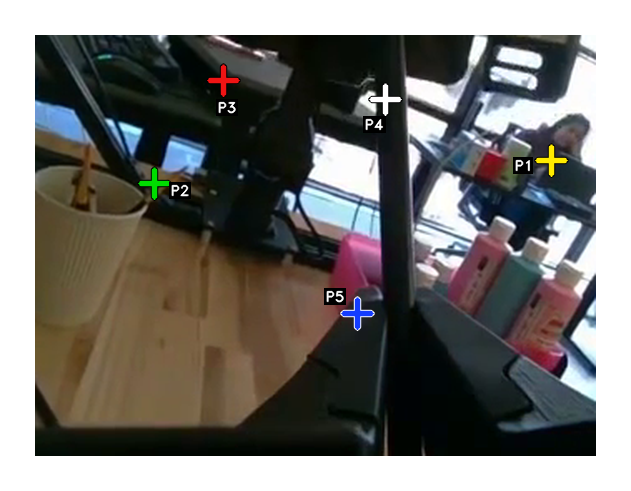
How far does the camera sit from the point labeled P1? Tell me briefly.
Maybe 267.6 centimeters.
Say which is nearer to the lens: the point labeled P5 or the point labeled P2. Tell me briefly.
The point labeled P5, I think.
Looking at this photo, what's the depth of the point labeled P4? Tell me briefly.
Roughly 10.3 centimeters from the viewpoint.
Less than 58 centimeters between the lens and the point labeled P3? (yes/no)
No
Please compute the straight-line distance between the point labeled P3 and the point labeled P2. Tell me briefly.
Close to 32.9 centimeters.
